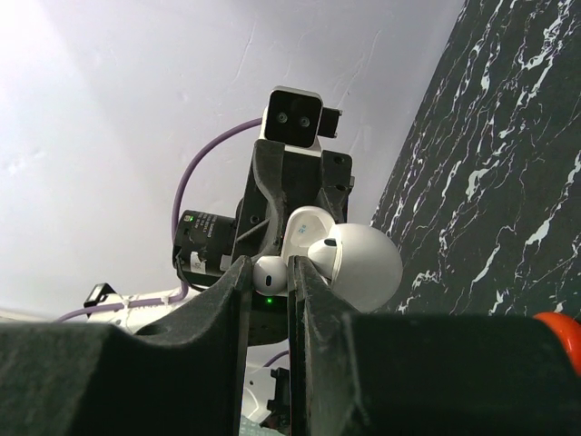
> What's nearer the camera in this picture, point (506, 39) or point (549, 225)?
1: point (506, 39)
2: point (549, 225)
2
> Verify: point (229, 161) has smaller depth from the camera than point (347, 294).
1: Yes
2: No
2
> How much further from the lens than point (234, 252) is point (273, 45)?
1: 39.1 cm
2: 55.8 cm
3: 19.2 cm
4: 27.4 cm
1
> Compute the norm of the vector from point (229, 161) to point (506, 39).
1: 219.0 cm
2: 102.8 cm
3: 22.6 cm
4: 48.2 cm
4
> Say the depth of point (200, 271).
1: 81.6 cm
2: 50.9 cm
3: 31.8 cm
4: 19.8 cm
3
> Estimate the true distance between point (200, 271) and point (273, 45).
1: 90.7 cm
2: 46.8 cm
2
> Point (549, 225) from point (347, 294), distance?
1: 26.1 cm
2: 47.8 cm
1
